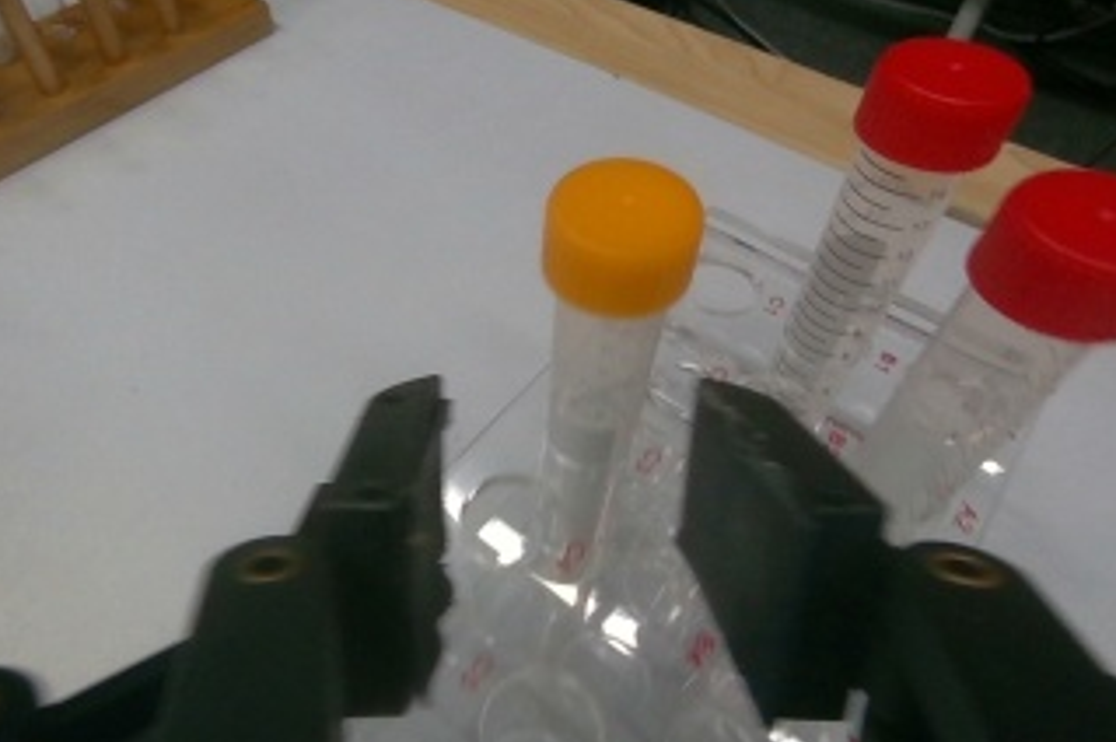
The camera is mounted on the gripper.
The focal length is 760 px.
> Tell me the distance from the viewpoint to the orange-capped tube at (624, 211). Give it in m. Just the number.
0.098
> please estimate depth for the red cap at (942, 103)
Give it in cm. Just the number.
10.5
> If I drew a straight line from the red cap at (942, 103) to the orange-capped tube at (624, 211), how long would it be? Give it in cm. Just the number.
4.9
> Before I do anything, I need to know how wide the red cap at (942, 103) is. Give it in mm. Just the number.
20
